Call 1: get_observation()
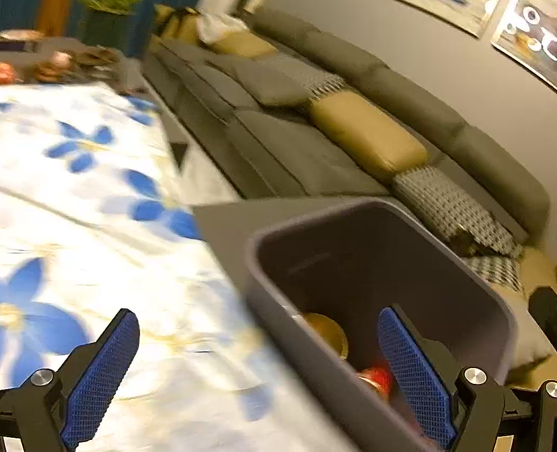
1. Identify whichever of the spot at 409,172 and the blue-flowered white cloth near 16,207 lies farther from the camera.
the spot at 409,172
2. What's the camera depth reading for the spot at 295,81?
roughly 173.2 cm
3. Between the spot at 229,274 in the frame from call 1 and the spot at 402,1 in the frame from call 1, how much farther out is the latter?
roughly 137.3 cm
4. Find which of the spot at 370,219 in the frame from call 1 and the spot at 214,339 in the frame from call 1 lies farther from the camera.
the spot at 370,219 in the frame from call 1
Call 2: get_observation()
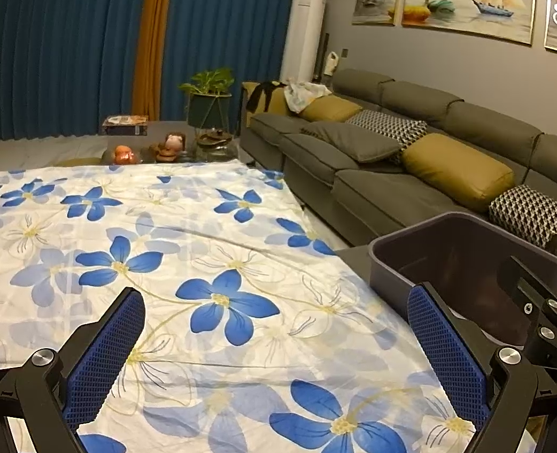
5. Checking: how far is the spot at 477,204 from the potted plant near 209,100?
roughly 132.7 cm
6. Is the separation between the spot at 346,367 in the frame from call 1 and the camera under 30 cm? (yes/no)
yes
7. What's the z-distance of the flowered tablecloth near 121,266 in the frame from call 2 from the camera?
roughly 33.0 cm
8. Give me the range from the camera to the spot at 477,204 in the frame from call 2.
roughly 136.9 cm
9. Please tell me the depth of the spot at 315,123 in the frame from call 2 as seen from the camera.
roughly 218.7 cm
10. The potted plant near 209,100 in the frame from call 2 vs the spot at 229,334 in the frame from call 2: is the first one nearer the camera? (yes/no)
no
